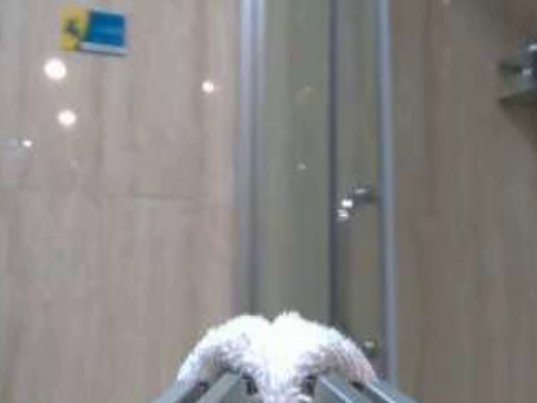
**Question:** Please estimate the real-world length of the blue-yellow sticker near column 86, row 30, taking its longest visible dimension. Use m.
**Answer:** Somewhere around 0.118 m.

